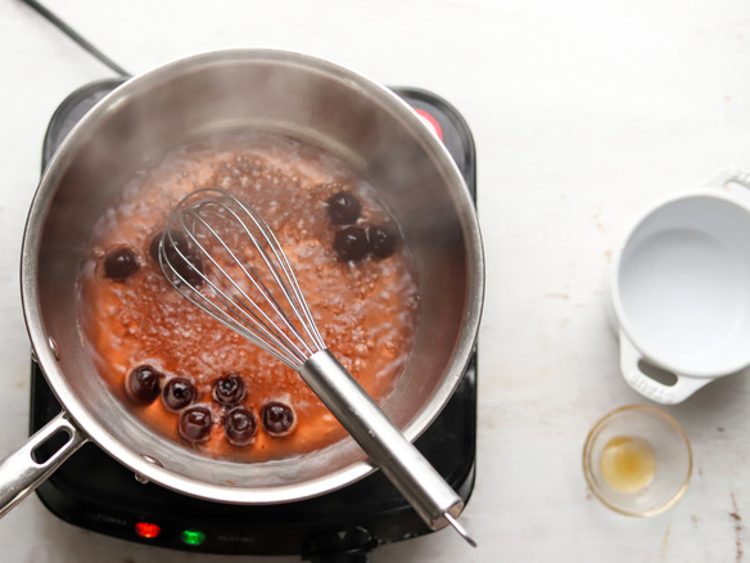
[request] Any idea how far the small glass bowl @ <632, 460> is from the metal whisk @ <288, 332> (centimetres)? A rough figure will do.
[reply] 19 cm
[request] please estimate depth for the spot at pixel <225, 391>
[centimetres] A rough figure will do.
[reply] 41 cm
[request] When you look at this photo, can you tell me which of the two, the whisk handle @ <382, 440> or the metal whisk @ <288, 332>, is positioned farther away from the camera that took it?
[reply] The metal whisk
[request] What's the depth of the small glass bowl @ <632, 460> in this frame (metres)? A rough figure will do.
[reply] 0.45 m
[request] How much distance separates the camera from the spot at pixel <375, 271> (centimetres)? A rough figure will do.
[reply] 43 cm
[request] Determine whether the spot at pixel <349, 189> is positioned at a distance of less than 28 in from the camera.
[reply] Yes
